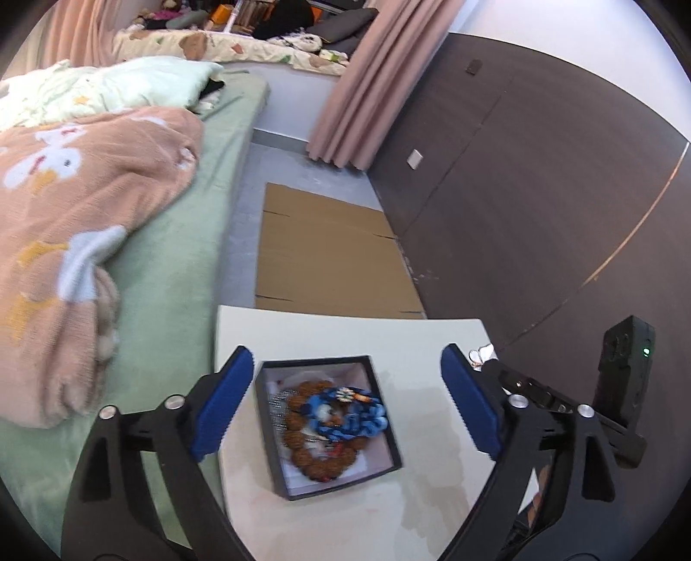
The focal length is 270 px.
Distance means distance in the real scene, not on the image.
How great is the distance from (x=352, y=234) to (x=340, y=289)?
0.357 meters

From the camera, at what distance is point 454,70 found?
3.272 feet

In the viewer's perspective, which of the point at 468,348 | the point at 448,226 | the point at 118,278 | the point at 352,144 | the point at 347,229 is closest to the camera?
the point at 118,278

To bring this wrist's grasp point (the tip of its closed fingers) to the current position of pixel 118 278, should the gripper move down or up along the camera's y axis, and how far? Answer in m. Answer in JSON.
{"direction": "up", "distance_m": 0.032}

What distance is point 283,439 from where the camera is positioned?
19.6cm

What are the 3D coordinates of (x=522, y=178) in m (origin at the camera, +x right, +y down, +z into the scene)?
(0.606, -0.339, 0.717)

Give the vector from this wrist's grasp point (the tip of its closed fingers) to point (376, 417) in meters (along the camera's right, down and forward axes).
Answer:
(0.028, 0.092, 0.083)

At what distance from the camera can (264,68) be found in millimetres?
1093

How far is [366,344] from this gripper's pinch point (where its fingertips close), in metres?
0.204

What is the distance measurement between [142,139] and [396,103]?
143.2 cm

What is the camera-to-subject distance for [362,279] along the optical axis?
1076 mm

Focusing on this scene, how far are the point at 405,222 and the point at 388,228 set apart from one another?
0.418 ft

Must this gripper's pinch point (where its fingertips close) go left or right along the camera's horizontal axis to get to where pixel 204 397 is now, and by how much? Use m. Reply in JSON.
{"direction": "left", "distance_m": 0.046}

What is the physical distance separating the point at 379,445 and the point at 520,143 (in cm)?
100.7

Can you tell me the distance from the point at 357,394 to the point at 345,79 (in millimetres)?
1493

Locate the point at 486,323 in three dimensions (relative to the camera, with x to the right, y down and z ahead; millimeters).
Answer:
(483, 160, 811)

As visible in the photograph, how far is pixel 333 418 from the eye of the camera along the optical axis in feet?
0.711

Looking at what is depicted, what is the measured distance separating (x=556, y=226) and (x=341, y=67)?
1.358 metres

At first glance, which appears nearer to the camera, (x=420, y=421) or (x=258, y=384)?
(x=258, y=384)

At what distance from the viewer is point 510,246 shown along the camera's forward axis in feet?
2.491

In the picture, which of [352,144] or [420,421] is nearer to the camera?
[420,421]

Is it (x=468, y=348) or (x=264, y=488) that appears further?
(x=468, y=348)

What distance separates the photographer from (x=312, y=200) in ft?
4.233

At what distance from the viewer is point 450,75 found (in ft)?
3.384

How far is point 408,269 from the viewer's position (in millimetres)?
1245

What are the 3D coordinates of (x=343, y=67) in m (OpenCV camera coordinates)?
(-0.011, -1.196, 1.170)

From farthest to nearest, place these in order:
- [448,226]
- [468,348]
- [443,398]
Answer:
[448,226], [468,348], [443,398]
